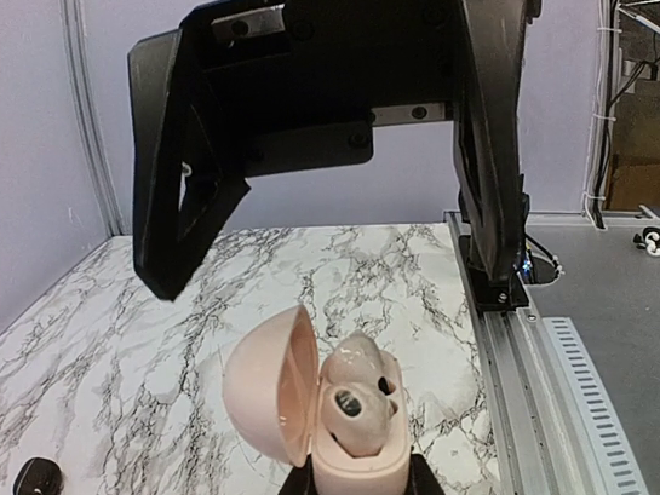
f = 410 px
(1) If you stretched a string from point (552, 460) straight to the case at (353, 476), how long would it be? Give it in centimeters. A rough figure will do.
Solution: Best guess: 30 centimetres.
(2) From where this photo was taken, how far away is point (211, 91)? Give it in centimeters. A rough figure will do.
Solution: Depth: 13 centimetres.
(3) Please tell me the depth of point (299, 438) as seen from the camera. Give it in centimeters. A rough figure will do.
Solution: Depth: 7 centimetres.
